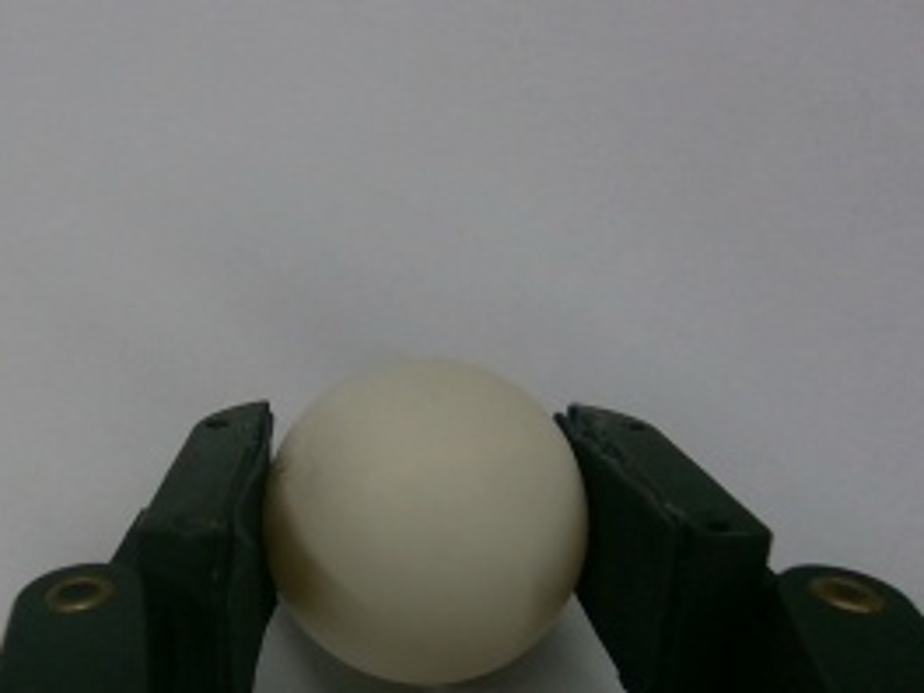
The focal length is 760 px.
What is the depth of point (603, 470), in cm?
8.5
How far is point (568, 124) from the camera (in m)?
0.159
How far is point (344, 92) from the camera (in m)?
0.161
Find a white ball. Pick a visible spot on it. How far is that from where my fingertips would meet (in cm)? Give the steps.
Where the fingertips would meet: pixel (415, 463), depth ≈ 11.2 cm
White ball: pixel (425, 516), depth ≈ 7.4 cm
Ahead = object depth − fingertip depth = 7.4 − 11.2 = -3.8 cm
Right of the fingertips ≈ -0.2 cm
Down from the fingertips ≈ 0.3 cm
Straight-line distance = √(ahead² + right² + down²) = √((-3.8)² + (-0.2)² + 0.3²) = 3.8 cm
